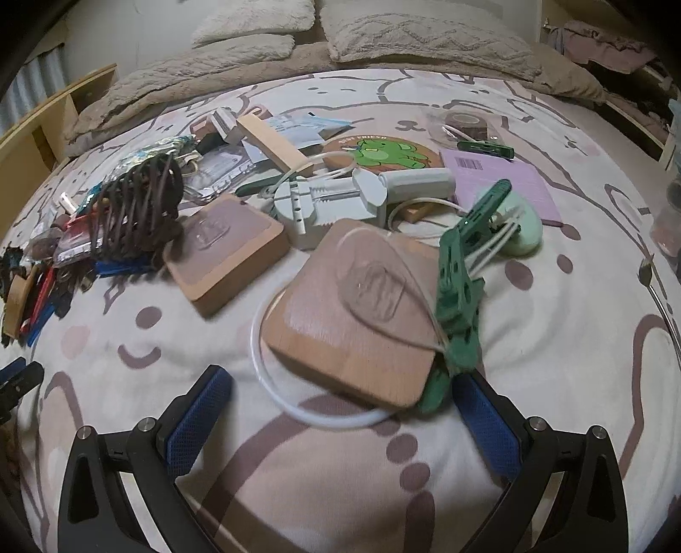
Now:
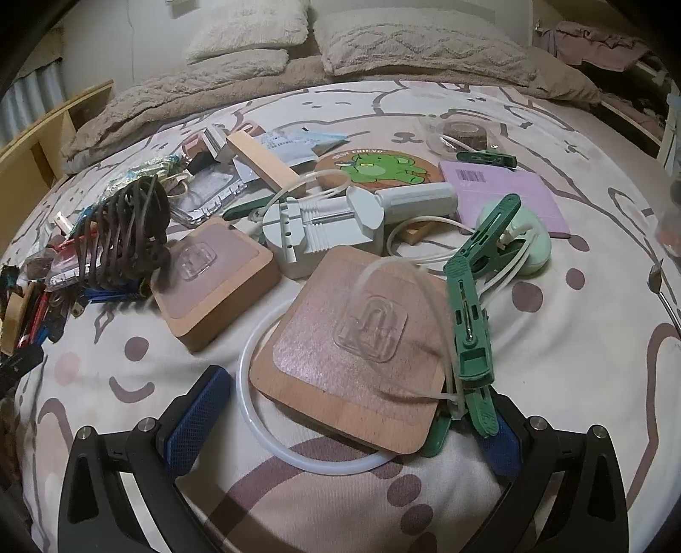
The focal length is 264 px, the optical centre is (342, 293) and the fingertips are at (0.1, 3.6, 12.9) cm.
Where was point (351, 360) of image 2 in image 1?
[354, 318]
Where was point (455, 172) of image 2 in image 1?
[454, 159]
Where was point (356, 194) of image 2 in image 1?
[361, 175]
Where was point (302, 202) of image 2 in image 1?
[311, 181]
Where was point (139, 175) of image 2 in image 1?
[150, 154]
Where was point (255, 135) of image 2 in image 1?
[263, 118]
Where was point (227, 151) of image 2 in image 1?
[236, 132]
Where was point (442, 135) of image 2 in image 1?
[444, 125]
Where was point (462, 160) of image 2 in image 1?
[462, 149]
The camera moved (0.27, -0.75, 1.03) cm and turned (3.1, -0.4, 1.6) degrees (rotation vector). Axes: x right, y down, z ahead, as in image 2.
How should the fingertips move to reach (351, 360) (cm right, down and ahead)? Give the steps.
Match in image 1: (354, 318)
Lens distortion: small
With the camera's turn undone = (354, 318) rotated by (-3.1, 0.4, -1.6) degrees = (357, 332)
Parallax in y = 332 − 360 = -28 px
Pixels from centre = 332 − 293 = 39 px
Depth = (focal length × move down − pixels from centre × move ahead) ÷ parallax = (264 × (-0.75) − 39 × 1.03) ÷ (-28) = (-198 − 40.17) ÷ (-28) = -238.17 ÷ (-28) = 8.5 cm
Right of the camera = (x − centre x) × depth ÷ focal length = (351 − 342) × 8.5 ÷ 264 = 0.3 cm
Down from the camera = (y − centre y) × depth ÷ focal length = (360 − 293) × 8.5 ÷ 264 = 2.2 cm
From the fingertips = (right, down, depth) − fingertips = (0.3, 2.2, 8.5) − (0.1, 3.6, 12.9) = (0.2, -1.4, -4.4) cm
Would the fingertips close on that exact spot? no
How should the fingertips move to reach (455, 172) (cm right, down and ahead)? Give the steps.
Match in image 1: (454, 159)
Lens distortion: too large to triangulate
Estimated depth ≈ 16.0 cm
Right of the camera ≈ 7.9 cm
Down from the camera ≈ -8.6 cm
From the fingertips = (right, down, depth) − fingertips = (7.9, -8.6, 16.0) − (0.1, 3.6, 12.9) = (7.8, -12.2, 3.1) cm
Would the fingertips close on that exact spot? no
